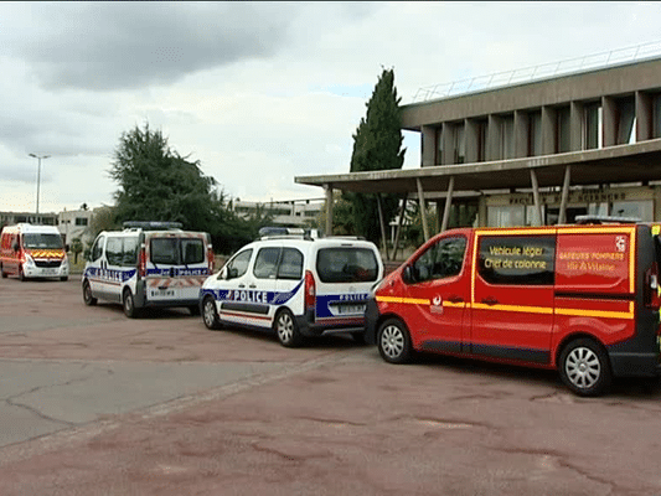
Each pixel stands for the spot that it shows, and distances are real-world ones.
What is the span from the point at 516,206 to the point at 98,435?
78.4 feet

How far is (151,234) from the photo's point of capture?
15.7 m

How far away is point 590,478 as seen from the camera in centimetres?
522

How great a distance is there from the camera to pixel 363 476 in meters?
5.23

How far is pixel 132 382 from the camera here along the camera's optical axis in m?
8.79

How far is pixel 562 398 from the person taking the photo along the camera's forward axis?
8008 millimetres

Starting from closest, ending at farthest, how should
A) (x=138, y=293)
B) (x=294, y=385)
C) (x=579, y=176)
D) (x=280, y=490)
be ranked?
(x=280, y=490) → (x=294, y=385) → (x=138, y=293) → (x=579, y=176)

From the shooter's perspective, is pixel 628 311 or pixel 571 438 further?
pixel 628 311

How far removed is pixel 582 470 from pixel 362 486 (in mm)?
1688

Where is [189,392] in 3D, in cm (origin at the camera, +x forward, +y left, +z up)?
(824, 160, -163)

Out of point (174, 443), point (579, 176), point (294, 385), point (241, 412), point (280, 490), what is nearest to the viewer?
point (280, 490)

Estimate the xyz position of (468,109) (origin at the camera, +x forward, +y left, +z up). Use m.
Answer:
(33.12, -6.27, 6.30)

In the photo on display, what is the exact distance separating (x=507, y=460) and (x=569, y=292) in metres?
3.24

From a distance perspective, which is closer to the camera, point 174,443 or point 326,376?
point 174,443

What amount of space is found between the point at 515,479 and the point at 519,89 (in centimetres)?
2795

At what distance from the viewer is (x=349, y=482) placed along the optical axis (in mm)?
5089

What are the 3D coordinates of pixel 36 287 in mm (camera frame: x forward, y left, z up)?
(26831, 10809, -1437)

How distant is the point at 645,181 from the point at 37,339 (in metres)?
19.1

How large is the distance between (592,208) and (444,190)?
17.9 feet

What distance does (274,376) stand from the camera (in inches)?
366

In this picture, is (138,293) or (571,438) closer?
(571,438)

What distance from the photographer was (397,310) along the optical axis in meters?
10.3

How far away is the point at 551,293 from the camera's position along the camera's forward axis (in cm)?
852
